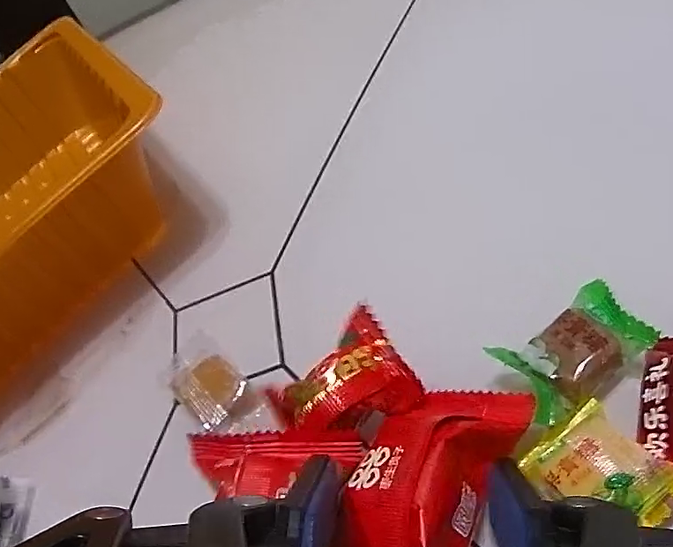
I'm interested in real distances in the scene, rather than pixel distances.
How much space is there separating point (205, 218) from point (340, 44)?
132 mm

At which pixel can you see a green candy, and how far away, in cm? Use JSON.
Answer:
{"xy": [579, 343], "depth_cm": 17.4}

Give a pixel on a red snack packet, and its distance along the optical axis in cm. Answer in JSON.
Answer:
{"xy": [421, 498], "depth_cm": 15.1}

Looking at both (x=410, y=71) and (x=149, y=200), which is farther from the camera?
(x=410, y=71)

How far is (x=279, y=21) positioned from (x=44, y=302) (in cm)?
23.6

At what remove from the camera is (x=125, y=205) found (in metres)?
0.275

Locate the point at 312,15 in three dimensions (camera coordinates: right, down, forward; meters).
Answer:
(-0.018, -0.163, 0.395)

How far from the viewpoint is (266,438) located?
0.612ft

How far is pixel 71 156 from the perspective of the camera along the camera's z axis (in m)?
0.389

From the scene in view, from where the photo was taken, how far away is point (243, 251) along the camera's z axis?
277mm

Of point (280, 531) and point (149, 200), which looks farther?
point (149, 200)

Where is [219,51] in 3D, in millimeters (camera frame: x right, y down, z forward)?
(-78, -144, 409)

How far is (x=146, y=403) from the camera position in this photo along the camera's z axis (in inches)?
9.65

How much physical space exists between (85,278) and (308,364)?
4.87 inches

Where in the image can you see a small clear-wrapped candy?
[208, 379]

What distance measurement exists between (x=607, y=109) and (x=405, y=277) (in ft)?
0.369

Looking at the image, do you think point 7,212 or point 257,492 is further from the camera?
point 7,212

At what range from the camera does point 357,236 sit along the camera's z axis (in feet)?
0.843

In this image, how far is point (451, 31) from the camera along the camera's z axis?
32.7 centimetres

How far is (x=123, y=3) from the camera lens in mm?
1306
